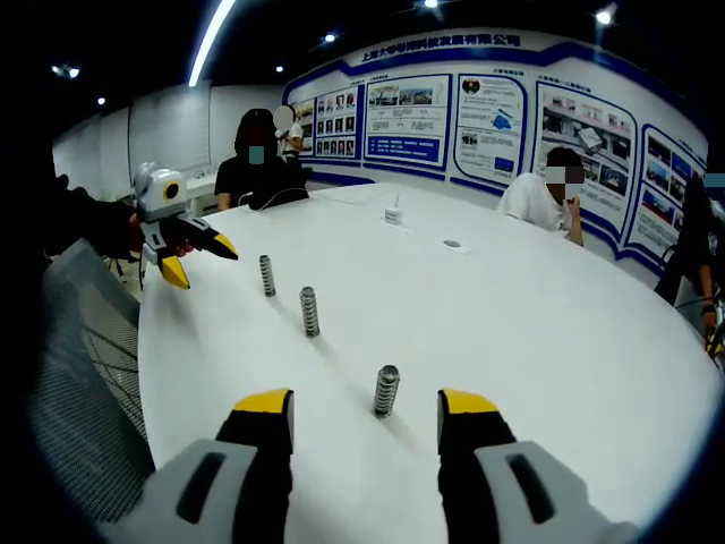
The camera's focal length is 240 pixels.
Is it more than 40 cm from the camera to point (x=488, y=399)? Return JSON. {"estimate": false}
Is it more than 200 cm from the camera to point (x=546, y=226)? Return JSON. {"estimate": false}
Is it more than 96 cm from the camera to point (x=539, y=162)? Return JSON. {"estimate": true}
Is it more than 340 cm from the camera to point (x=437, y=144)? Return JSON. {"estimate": false}
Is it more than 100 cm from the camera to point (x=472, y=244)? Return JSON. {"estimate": false}
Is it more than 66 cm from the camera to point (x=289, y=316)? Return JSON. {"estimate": false}
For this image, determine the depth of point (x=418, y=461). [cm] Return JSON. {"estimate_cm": 13.7}
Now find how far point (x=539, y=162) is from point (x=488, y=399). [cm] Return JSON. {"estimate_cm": 208.0}
